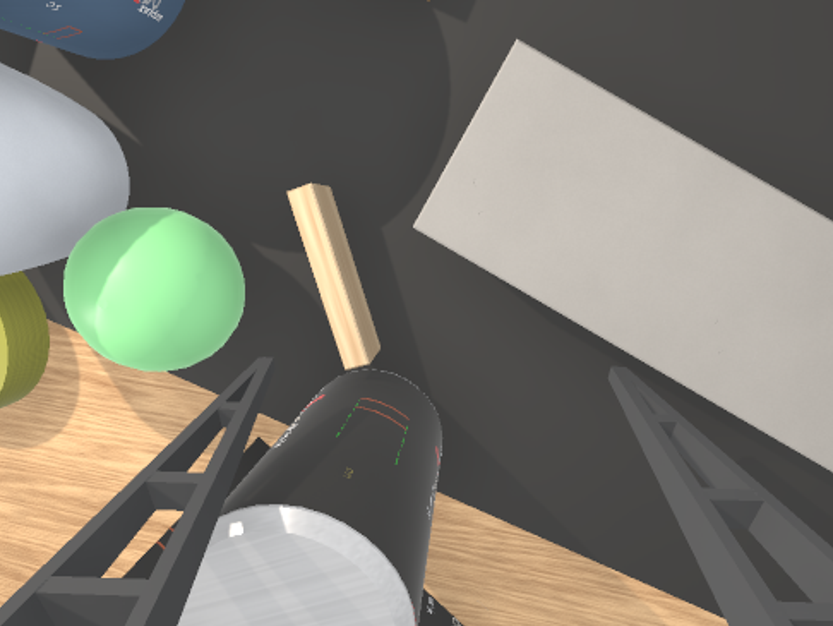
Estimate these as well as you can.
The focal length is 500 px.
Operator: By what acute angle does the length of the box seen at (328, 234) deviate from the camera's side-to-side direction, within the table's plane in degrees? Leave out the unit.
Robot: 73
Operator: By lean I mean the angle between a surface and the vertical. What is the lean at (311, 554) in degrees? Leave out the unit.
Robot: 90
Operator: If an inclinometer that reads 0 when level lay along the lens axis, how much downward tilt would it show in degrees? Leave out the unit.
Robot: 78
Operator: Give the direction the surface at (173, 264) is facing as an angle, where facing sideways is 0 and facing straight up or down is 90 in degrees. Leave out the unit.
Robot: 41
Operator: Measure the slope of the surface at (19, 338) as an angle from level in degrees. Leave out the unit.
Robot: 90
